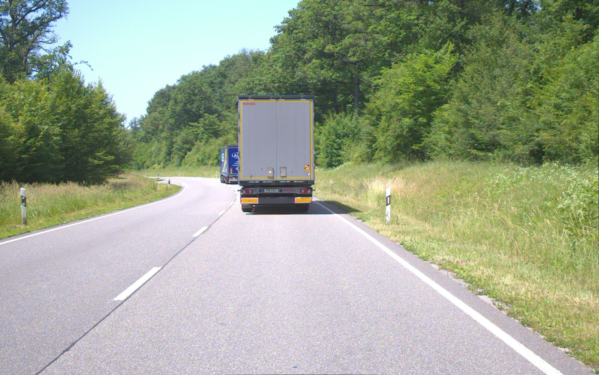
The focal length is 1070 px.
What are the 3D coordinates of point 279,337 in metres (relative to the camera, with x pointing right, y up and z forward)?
(-0.16, -1.38, 9.67)

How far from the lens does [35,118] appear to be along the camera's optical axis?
5752 cm

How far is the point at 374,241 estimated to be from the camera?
887 inches

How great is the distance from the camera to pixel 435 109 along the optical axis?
64.1 metres

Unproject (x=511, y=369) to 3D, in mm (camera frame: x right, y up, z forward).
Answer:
(1631, -1405, 8151)

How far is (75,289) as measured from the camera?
43.9 feet

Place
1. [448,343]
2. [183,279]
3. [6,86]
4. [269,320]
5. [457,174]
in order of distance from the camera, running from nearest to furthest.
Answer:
[448,343], [269,320], [183,279], [457,174], [6,86]

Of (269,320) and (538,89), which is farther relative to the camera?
(538,89)

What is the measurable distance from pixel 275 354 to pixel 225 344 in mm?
557

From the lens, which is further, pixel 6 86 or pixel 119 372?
pixel 6 86

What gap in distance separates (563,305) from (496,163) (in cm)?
3240

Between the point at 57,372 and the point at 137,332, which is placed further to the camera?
the point at 137,332

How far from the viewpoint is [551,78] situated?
4211 centimetres

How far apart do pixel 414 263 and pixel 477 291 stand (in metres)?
3.86

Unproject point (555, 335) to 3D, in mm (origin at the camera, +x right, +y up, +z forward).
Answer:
(2378, -1386, 9855)

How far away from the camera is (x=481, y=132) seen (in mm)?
47894

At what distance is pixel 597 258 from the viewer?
50.8 feet

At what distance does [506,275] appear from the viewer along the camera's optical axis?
14918mm

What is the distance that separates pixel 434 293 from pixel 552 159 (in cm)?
2665

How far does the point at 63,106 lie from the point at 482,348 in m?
61.3

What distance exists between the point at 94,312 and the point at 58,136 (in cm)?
5406

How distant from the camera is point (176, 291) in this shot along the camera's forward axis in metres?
13.2

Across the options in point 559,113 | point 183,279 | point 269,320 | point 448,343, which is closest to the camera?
point 448,343
